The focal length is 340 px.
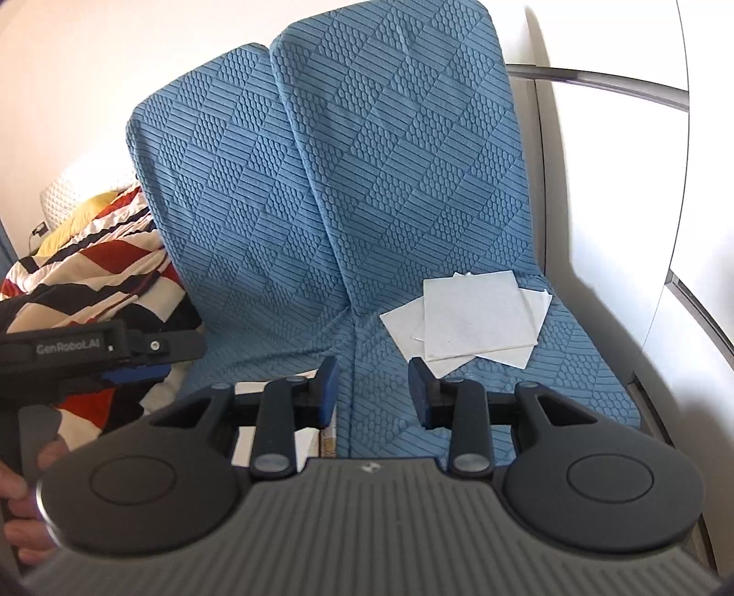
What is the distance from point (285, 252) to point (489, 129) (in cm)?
38.9

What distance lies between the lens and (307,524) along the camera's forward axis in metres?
0.042

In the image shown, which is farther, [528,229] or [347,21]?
[528,229]

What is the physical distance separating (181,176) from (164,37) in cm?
101.3

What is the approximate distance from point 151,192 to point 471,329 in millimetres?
618

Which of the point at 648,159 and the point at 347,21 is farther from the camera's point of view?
the point at 347,21

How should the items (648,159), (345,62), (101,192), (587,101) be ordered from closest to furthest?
1. (648,159)
2. (587,101)
3. (345,62)
4. (101,192)

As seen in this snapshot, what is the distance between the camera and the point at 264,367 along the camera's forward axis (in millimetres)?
583

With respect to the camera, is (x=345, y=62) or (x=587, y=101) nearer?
(x=587, y=101)

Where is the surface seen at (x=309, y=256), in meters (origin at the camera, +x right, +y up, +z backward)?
(-0.109, 0.053, -0.564)

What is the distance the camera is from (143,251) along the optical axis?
2.091 feet

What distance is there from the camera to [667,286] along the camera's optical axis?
12.53 inches

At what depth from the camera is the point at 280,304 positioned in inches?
23.92

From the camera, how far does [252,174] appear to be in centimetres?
50.8

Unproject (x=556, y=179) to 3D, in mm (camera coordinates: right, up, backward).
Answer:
(317, 191, -515)

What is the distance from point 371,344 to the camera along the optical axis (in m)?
0.567

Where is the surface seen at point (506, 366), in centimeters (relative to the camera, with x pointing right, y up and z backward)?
(18.4, -10.8, -44.3)

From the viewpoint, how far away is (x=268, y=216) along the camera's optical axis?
540mm

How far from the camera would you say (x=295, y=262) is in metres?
0.573

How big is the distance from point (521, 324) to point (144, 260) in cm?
75.0

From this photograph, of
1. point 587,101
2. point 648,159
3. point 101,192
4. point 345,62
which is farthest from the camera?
point 101,192

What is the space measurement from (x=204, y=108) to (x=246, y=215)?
20.3cm

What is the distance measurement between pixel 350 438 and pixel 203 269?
0.409m
